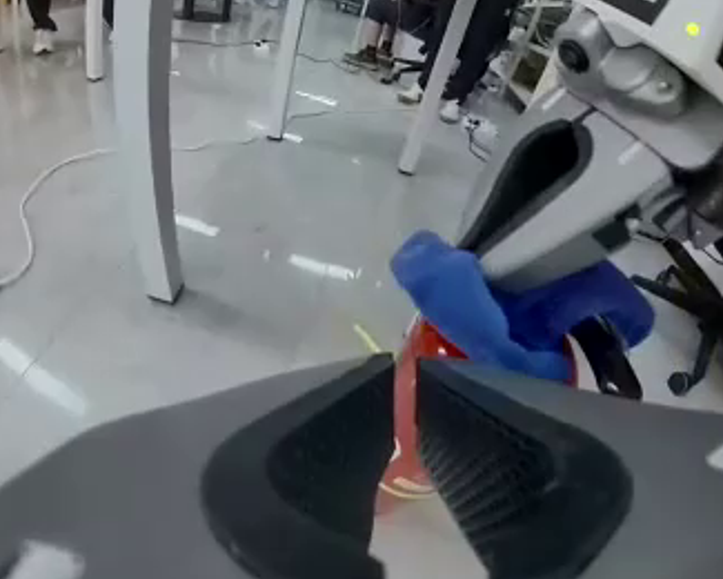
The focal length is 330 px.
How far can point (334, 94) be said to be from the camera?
5.198ft

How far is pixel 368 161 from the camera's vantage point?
3.880 ft

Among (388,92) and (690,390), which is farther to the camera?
(388,92)

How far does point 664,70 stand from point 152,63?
0.47 meters

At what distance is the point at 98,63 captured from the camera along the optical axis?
41.50 inches

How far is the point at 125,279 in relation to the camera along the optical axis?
0.63 metres

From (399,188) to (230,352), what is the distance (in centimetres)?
77.0

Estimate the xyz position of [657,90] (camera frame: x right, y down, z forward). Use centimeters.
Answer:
(10.9, -6.6, 8.1)

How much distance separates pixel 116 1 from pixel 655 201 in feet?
1.64

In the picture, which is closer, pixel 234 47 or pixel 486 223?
pixel 486 223

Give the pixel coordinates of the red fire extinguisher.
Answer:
[432,346]

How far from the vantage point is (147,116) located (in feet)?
1.14

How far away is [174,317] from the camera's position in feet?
2.02

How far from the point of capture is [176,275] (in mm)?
614

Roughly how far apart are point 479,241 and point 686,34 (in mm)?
127

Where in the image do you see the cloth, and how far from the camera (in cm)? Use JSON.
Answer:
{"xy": [494, 297], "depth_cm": 15.2}

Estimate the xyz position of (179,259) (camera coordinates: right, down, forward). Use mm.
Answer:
(-341, -43, 604)

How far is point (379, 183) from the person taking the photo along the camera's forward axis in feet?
3.59

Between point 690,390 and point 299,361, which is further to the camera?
point 690,390
